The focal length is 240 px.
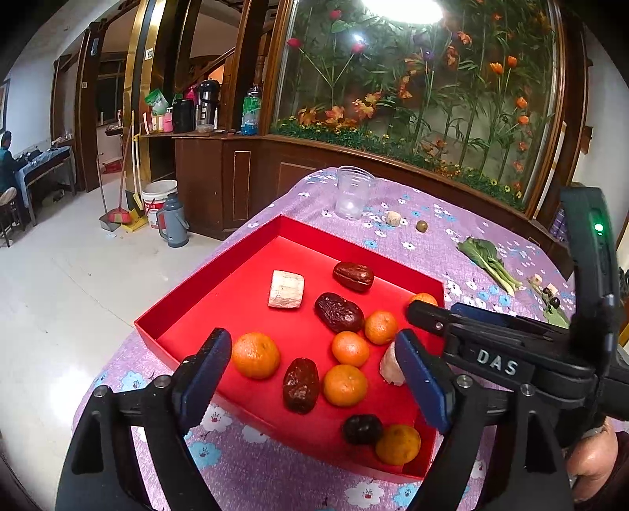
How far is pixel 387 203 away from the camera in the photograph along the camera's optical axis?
547 mm

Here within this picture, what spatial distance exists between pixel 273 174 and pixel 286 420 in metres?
1.461

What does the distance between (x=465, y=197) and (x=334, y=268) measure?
1.310 m

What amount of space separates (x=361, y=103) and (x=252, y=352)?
138.3cm

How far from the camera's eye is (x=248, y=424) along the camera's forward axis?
0.138 meters

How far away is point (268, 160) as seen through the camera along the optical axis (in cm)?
137.5

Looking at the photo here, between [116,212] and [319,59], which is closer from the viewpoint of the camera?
[319,59]

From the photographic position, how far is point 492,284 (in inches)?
13.71

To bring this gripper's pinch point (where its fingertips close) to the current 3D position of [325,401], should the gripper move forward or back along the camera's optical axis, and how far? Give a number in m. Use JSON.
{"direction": "forward", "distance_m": 0.035}

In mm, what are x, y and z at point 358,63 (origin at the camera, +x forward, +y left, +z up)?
(986, -250, 1124)

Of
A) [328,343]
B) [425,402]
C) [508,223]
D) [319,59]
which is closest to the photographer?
[425,402]

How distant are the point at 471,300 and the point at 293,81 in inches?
57.98

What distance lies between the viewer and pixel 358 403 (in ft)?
0.519

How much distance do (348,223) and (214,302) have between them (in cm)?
28.8

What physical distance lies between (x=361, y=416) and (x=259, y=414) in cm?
7.3

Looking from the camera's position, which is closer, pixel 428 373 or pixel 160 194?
pixel 428 373

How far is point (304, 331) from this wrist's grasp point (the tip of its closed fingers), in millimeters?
93

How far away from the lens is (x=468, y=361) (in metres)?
0.091

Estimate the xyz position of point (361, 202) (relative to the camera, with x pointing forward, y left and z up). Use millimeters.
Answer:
(430, -88, 116)

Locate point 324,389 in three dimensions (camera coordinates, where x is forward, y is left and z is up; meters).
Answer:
(0.161, -0.008, -0.092)

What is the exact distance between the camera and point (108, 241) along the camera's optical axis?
1405 mm

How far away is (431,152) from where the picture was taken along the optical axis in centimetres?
118.4

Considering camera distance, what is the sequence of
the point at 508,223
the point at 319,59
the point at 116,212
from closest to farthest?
1. the point at 319,59
2. the point at 508,223
3. the point at 116,212

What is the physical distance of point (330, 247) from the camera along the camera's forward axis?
1.027ft

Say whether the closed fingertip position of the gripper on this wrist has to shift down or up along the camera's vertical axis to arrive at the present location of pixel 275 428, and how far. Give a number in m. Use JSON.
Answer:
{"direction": "down", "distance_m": 0.060}

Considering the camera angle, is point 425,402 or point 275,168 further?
point 275,168

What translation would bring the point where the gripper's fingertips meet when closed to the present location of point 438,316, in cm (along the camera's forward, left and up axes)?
(1.0, -8.2, 0.1)
